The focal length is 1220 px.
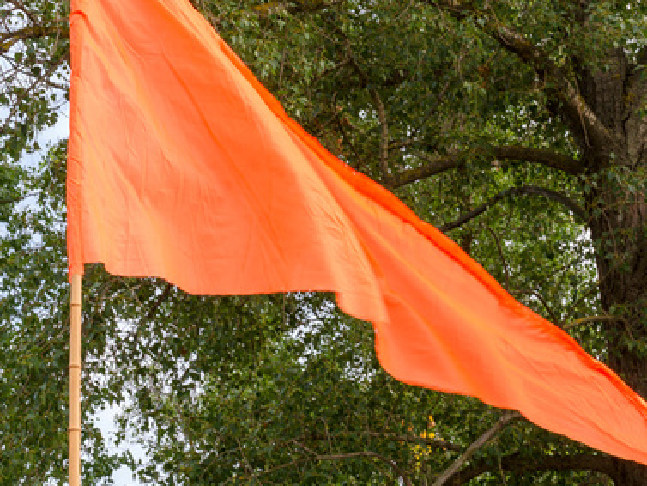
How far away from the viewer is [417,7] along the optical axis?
1010 centimetres

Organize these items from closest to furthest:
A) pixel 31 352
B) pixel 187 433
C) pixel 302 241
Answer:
pixel 302 241
pixel 31 352
pixel 187 433

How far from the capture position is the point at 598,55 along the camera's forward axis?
10.2 m

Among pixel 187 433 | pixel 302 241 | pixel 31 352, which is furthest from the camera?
pixel 187 433

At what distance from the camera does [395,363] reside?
480 cm

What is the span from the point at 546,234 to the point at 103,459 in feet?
20.8

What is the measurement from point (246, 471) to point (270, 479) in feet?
0.65

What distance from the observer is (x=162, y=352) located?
1096 centimetres

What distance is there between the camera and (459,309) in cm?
520

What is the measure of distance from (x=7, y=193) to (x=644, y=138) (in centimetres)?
905

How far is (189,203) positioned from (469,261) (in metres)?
1.29

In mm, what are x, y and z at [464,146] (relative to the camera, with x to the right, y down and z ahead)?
(1250, -853, 10830)

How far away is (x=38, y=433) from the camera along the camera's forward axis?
8.74 metres

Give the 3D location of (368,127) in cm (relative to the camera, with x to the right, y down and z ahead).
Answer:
(43, -111, 1181)

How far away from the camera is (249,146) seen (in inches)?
200

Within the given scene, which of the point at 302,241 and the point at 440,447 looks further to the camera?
the point at 440,447

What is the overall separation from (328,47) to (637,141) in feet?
9.58

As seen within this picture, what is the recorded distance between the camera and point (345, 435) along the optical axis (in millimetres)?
10023

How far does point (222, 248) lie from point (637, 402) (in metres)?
1.99

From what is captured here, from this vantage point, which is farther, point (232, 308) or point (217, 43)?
point (232, 308)

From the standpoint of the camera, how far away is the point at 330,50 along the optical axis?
36.4 feet

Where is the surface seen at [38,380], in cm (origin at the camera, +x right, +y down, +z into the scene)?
(-208, 101, 907)
